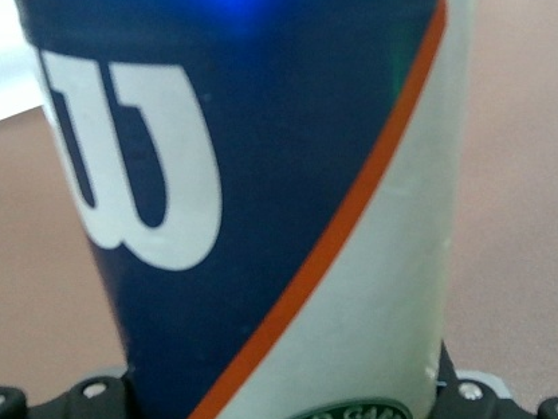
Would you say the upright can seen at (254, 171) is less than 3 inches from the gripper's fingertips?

No

